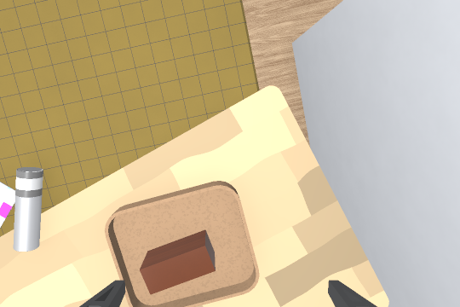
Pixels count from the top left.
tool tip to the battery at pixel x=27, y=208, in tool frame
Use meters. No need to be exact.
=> Move the gripper 0.15 metres to the left, 0.01 metres up and 0.09 metres forward.
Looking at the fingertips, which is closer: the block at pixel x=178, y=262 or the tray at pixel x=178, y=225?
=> I'd say the block.
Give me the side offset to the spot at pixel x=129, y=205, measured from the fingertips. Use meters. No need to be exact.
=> Estimate: 0.08 metres to the left.
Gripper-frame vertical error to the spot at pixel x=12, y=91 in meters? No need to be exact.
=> Nudge it 0.09 metres up.
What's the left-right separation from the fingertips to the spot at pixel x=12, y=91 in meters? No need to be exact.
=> Looks like 0.17 metres to the left.
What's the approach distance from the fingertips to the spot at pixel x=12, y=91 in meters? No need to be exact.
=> About 0.12 metres along the axis.
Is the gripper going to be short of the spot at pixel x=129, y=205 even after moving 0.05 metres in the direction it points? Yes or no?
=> yes
